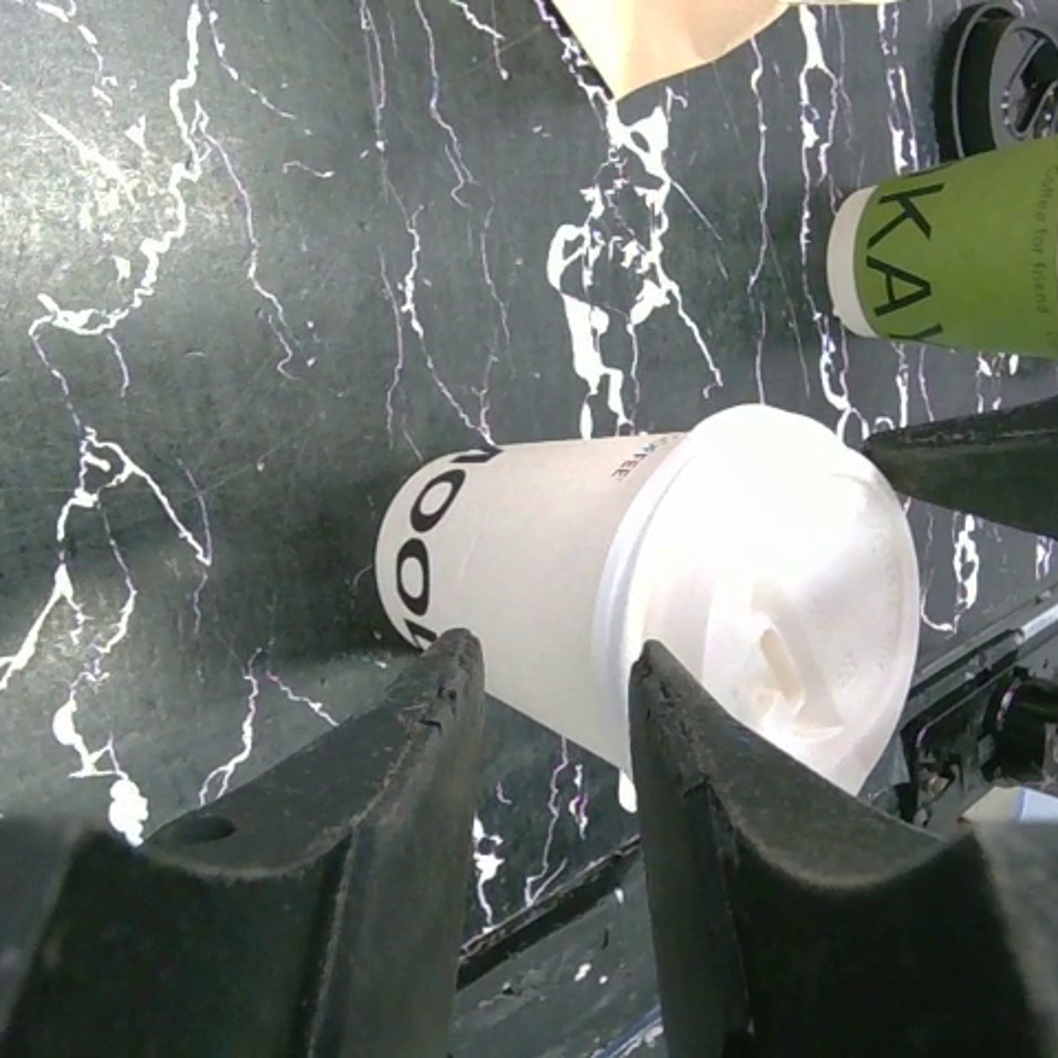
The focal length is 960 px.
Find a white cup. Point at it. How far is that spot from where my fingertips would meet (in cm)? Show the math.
Where the fingertips would meet: pixel (551, 652), depth ≈ 14.9 cm
White cup: pixel (710, 538), depth ≈ 17.9 cm
Forward = object depth − fingertip depth = 17.9 − 14.9 = 3.0 cm
Right of the fingertips ≈ 2.9 cm
Down from the fingertips ≈ -1.8 cm
Distance = √(forward² + right² + down²) = √(3.0² + 2.9² + (-1.8)²) = 4.5 cm
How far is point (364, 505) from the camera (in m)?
0.257
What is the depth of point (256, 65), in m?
0.222
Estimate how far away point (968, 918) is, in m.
0.034
